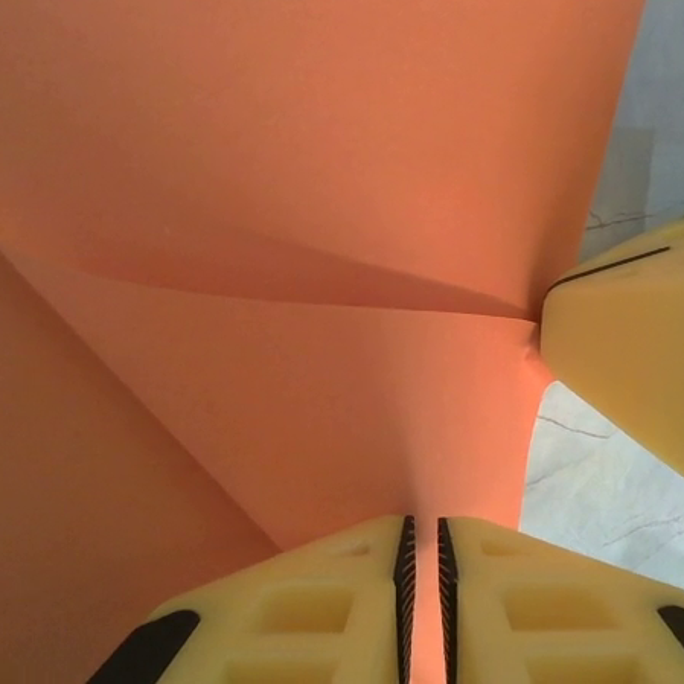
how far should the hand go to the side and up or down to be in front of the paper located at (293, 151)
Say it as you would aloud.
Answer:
Left two centimetres, then up six centimetres
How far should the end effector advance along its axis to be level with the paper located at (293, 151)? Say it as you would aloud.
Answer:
One centimetre
